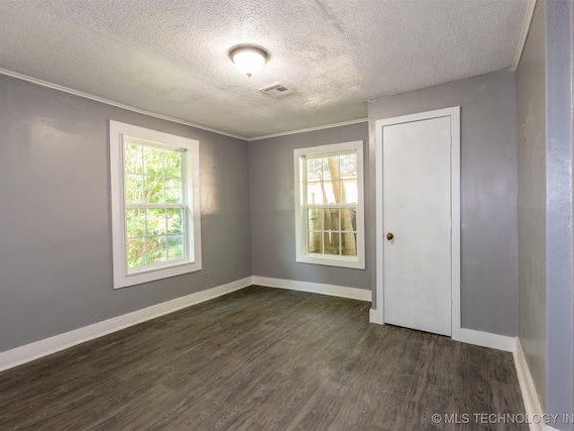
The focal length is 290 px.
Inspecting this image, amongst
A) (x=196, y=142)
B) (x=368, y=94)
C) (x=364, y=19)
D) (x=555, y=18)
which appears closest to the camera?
(x=555, y=18)

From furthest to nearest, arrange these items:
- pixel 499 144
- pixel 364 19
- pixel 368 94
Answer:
1. pixel 368 94
2. pixel 499 144
3. pixel 364 19

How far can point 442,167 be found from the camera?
2.81 meters

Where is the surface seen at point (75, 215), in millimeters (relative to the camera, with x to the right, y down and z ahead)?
(-2087, 0, 2917)

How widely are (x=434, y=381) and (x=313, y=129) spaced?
348 centimetres

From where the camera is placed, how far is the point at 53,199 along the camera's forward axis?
9.10 ft

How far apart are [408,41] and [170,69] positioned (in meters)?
1.91

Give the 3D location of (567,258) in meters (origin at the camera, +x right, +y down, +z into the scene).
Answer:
(1.34, 0.21, 1.35)

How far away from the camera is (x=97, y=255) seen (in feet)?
10.1

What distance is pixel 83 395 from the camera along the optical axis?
82.0 inches

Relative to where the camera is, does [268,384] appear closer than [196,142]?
Yes

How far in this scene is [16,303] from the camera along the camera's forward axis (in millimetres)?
2539

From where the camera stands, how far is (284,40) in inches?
81.6

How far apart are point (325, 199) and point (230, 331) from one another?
234cm

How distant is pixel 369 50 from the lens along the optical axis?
221cm

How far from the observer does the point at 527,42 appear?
1916 millimetres

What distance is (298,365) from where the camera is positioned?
2403 mm

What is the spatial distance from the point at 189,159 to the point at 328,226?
225cm

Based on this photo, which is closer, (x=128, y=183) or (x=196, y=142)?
(x=128, y=183)

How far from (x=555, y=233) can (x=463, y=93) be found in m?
1.86

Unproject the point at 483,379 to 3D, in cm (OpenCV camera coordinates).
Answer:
(145, 121, 210)

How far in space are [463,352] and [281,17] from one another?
3.00 m

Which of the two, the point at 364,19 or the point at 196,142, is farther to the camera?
the point at 196,142
